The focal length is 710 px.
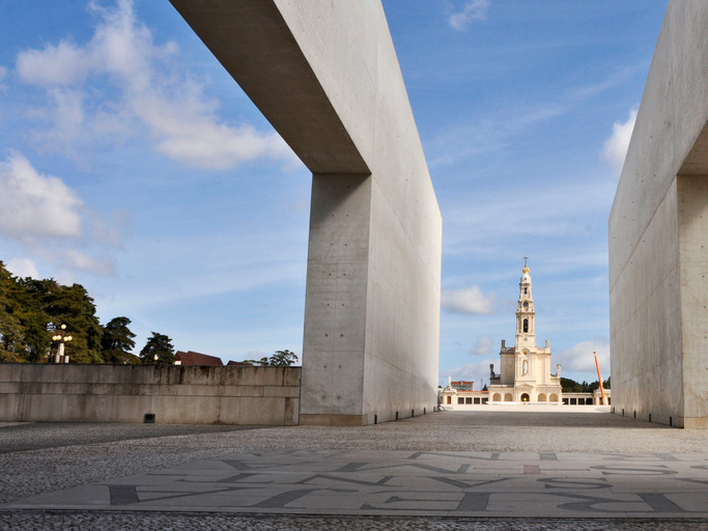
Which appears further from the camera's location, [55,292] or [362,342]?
[55,292]

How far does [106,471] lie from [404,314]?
49.5 feet

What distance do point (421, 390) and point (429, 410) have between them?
399cm

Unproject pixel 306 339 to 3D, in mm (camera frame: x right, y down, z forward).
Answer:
(-944, 1469, 14115)

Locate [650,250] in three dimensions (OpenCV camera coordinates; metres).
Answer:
(7.96, -0.40, 18.94)

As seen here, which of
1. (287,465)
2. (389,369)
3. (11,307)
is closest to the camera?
(287,465)

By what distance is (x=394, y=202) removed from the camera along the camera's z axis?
17.9 meters

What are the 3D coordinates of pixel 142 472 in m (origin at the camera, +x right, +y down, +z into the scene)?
(-1.70, 1.67, 5.77)

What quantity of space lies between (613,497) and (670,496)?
389mm

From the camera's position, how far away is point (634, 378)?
916 inches

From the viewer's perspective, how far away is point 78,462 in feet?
21.4

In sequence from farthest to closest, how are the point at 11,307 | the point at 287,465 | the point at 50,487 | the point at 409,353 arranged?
the point at 11,307 > the point at 409,353 > the point at 287,465 > the point at 50,487

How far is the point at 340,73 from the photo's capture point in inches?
466

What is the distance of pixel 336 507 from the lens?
416 centimetres

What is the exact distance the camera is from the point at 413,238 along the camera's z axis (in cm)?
2225

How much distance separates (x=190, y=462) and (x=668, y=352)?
13077 millimetres

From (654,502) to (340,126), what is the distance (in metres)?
8.98

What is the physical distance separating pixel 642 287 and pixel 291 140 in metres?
12.8

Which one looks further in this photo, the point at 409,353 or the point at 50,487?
the point at 409,353

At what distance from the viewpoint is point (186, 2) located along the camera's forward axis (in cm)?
838

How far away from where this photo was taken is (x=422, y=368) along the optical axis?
2650 centimetres

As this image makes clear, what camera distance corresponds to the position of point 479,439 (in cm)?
1057

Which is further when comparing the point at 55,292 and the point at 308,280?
the point at 55,292
